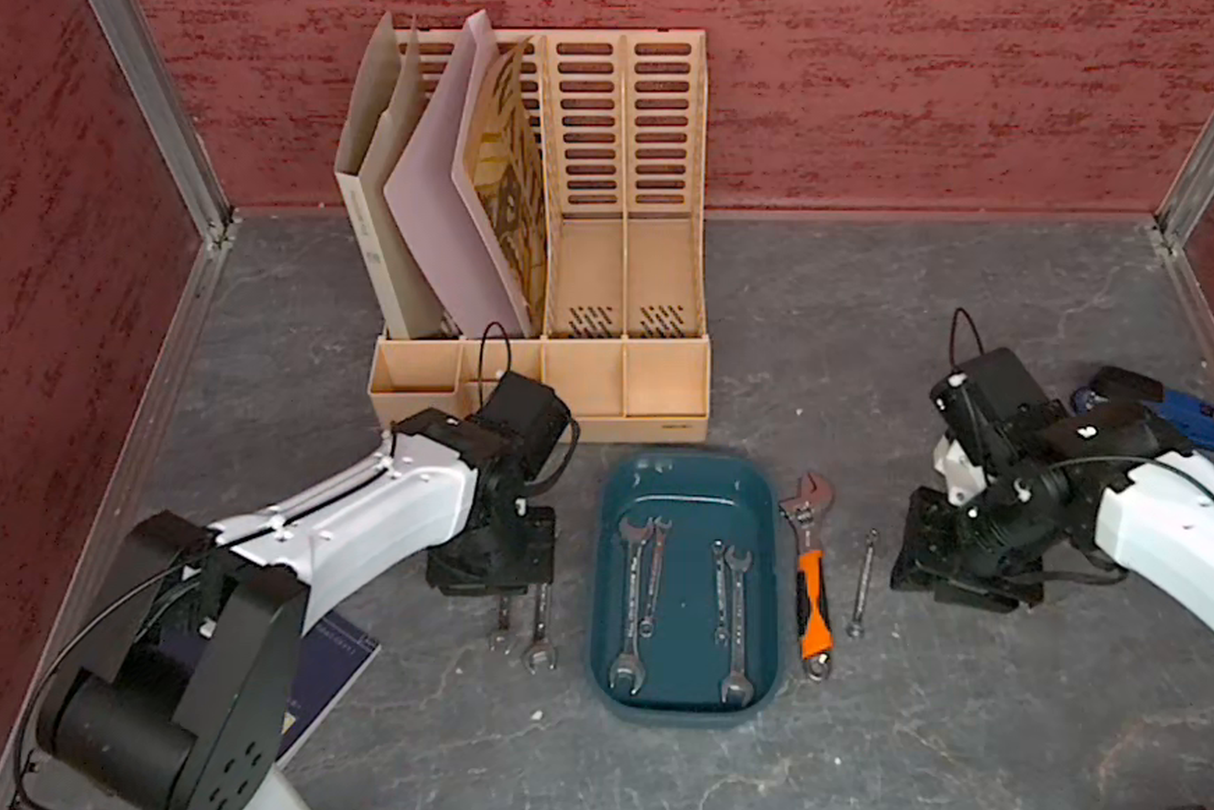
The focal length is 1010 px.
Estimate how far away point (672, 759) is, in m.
0.837
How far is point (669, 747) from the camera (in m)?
0.842
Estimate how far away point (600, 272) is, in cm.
115.9
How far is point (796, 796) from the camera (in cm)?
82.0
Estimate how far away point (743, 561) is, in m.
0.943
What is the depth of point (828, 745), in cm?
84.4
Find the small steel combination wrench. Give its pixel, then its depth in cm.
(855, 629), 90.6 cm
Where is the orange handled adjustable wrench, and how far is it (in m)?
(818, 633), 0.896 m
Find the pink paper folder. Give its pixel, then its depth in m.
(425, 193), 0.909 m
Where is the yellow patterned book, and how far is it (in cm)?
(502, 80), 98.7 cm
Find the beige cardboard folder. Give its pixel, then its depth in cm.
(367, 155), 85.3 cm
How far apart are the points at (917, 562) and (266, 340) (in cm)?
75.2
